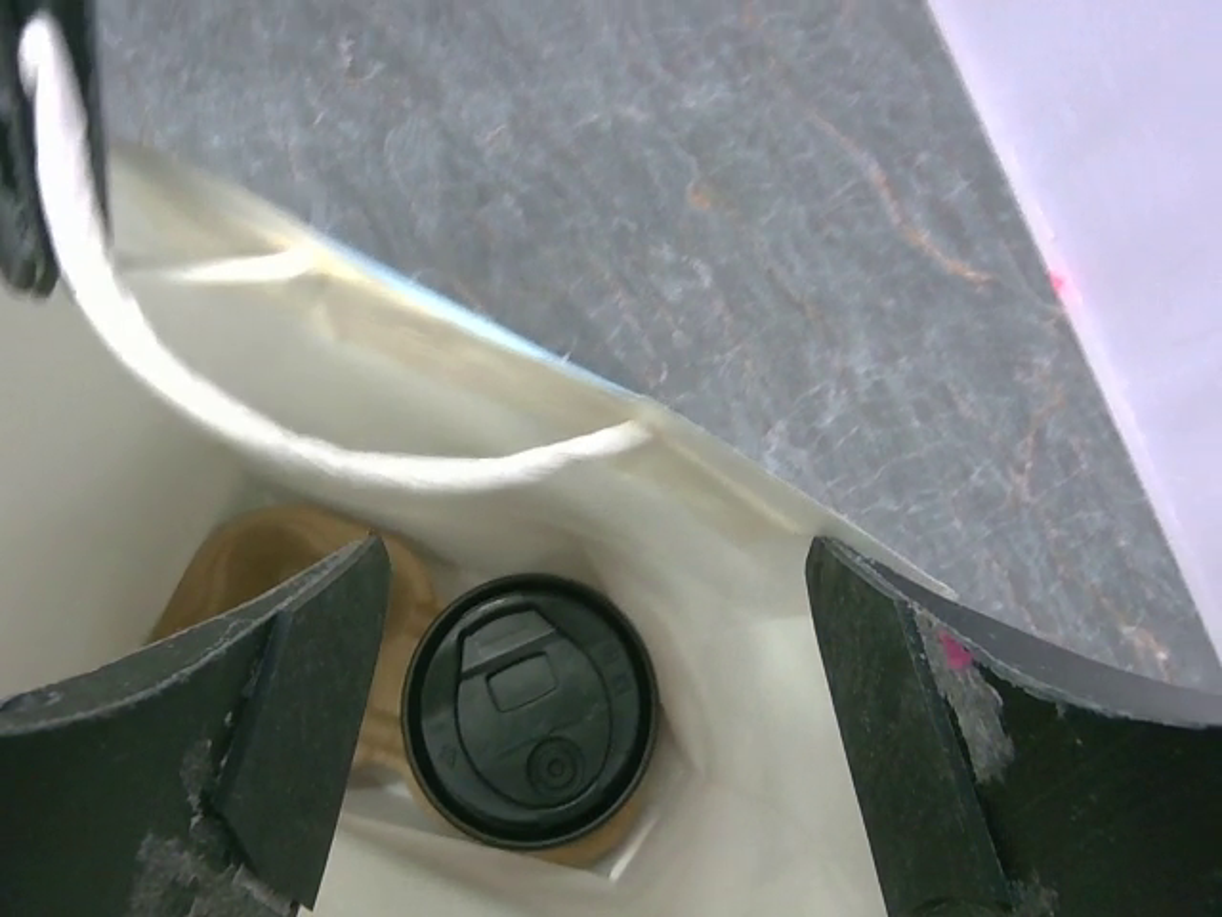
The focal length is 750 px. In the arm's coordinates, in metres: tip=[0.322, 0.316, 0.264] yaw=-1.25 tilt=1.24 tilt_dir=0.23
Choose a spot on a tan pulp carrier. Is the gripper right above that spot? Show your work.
Tan pulp carrier: at (239, 575)
Spot straight below the gripper: (475, 672)
Offset right in the picture ≈ -0.107 m
Offset up in the picture ≈ 0.033 m
Picture right, in the arm's axes = (cos(yaw), sin(yaw)) = (cos(-1.25), sin(-1.25)) = (0.315, -0.949)
Picture up, in the arm's axes = (-sin(yaw), cos(yaw)) = (0.949, 0.315)
Move = offset right × picture right + offset up × picture up = -0.107 × (0.315, -0.949) + 0.033 × (0.949, 0.315) = (-0.002, 0.112) m
Goal = tip + move = (0.322, 0.316) + (-0.002, 0.112) = (0.320, 0.428) m
Length of the move = √((-0.002)² + 0.112²) = 0.112 m
Lined up (within 0.02 m)? 0.112 ≥ 0.02, so no
